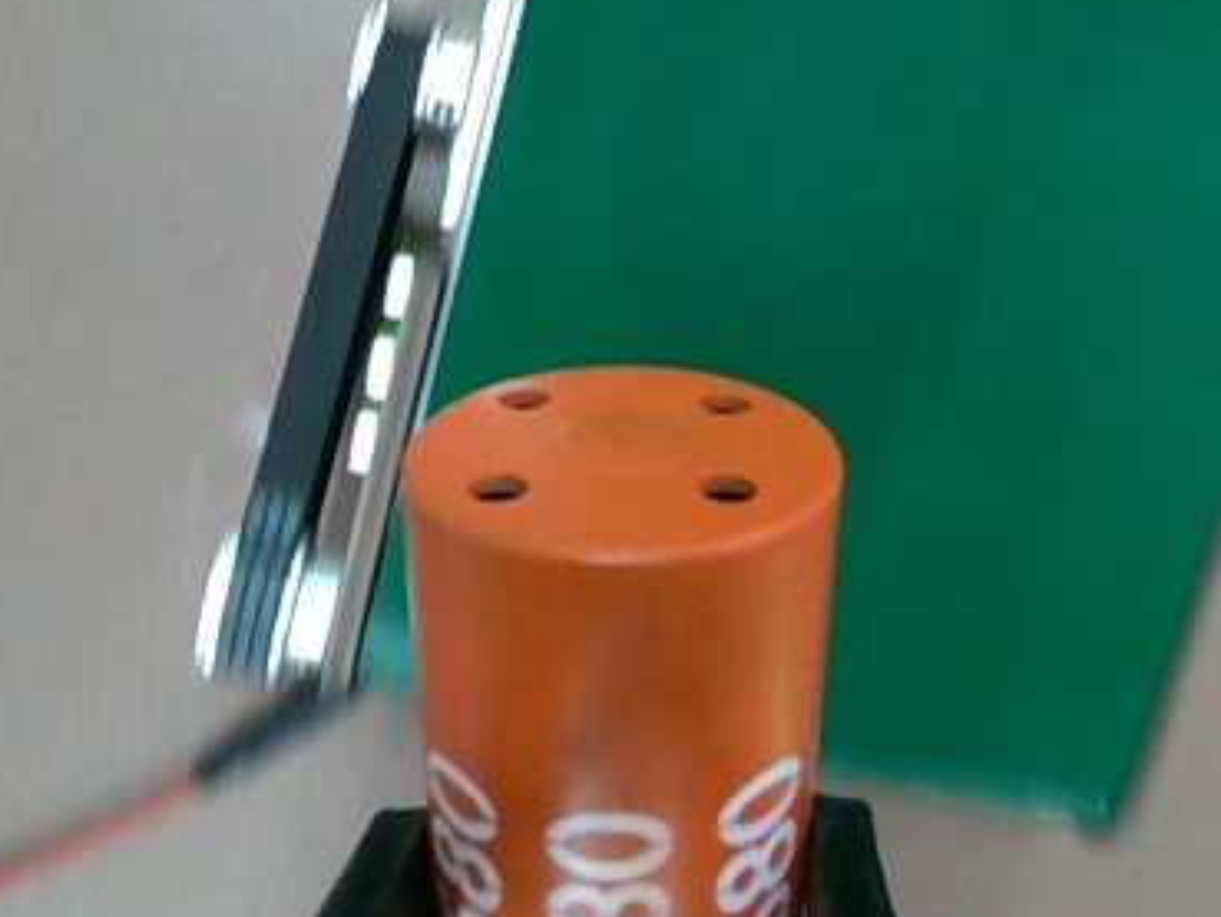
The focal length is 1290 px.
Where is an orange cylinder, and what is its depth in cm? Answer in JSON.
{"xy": [620, 531], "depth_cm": 11.3}
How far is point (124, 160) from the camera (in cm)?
27.4
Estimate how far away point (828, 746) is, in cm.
24.2
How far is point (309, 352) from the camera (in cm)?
23.3
